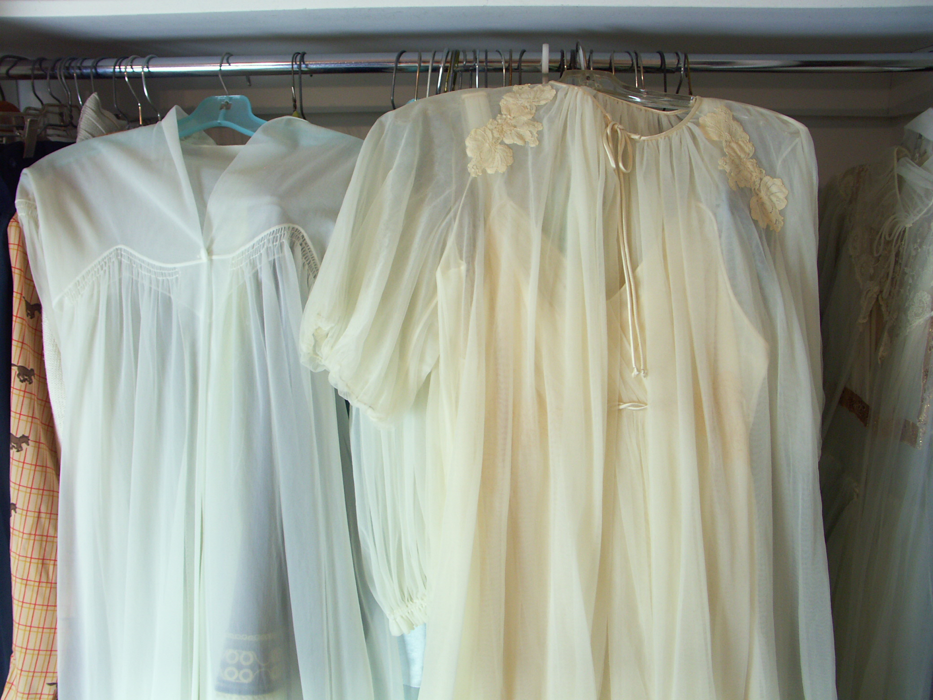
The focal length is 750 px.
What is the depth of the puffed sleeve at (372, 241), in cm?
93.0
